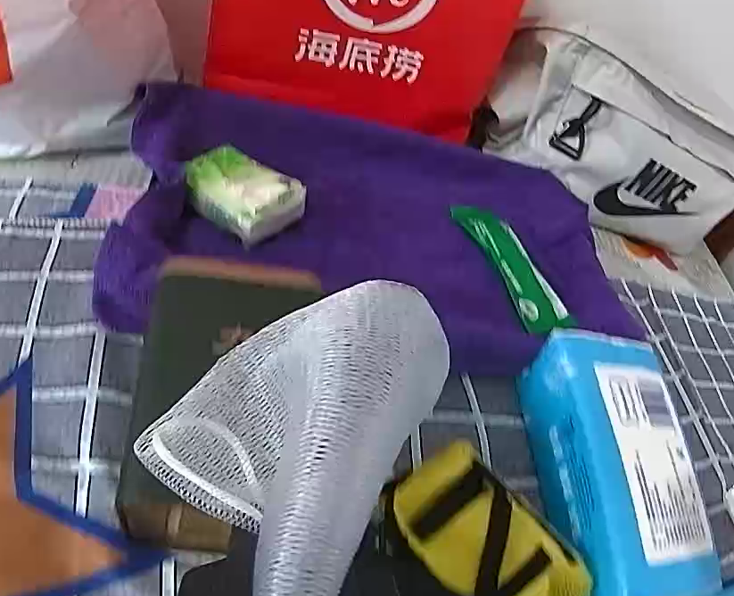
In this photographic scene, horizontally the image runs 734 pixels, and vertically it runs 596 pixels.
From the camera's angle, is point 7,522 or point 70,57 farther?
point 70,57

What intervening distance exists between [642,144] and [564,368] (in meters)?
0.292

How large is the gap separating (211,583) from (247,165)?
0.312m

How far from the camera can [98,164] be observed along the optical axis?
357 millimetres

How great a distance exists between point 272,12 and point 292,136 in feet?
0.325

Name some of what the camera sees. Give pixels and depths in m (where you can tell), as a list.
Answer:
- green tissue pack (243, 195): 0.328 m
- purple towel (365, 207): 0.402 m
- dark green box (202, 369)
- blue tissue pack (614, 459): 0.252 m
- yellow pouch (481, 538): 0.229 m
- white foam mesh sleeve (318, 422)

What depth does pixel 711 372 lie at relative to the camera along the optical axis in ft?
1.453

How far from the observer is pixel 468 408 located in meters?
0.314

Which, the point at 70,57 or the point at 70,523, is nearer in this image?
the point at 70,523

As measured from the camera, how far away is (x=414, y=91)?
422 millimetres

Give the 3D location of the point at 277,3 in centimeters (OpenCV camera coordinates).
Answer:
(-5.5, -21.5, 35.4)

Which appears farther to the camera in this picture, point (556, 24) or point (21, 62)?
point (556, 24)

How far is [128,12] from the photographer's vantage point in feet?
1.008

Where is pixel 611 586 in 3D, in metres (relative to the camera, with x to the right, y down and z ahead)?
(0.122, 0.130, 0.218)

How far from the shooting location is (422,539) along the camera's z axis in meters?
0.219

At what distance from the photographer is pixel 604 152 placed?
46.2cm

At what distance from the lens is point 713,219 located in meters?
0.526

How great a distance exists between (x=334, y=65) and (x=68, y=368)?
0.955 ft
